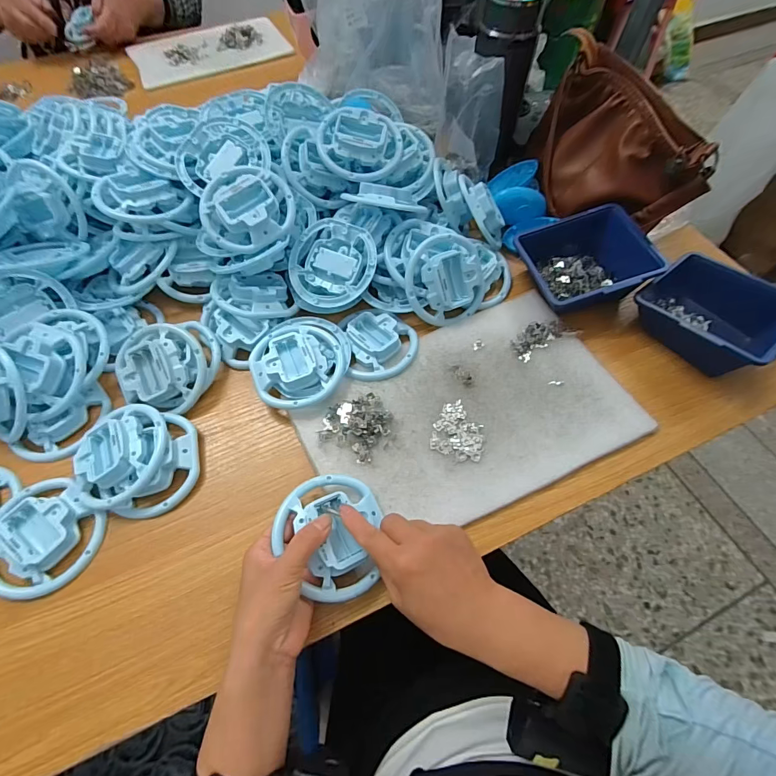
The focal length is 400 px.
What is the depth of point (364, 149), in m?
0.478
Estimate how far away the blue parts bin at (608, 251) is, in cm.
49.9
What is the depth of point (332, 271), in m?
0.467
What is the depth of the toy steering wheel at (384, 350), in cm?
47.0
